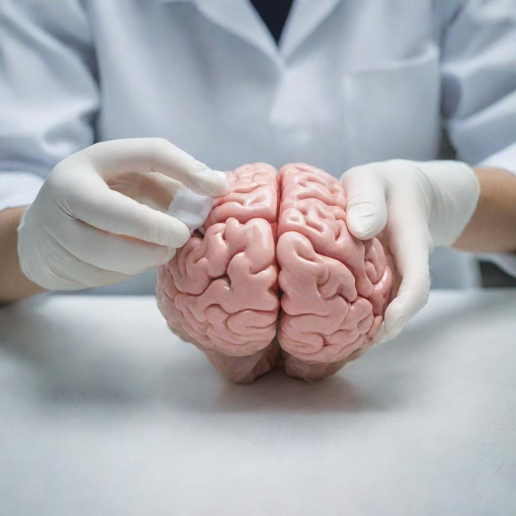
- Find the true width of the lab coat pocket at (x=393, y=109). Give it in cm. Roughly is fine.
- 12 centimetres
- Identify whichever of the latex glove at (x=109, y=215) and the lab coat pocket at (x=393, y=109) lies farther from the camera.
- the lab coat pocket
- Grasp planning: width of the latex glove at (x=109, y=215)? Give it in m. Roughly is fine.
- 0.08 metres
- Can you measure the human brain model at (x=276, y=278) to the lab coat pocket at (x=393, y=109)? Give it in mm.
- 290 millimetres
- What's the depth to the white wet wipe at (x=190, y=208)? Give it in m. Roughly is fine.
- 0.52 metres
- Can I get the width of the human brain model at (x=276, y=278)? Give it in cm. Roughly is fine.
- 14 centimetres
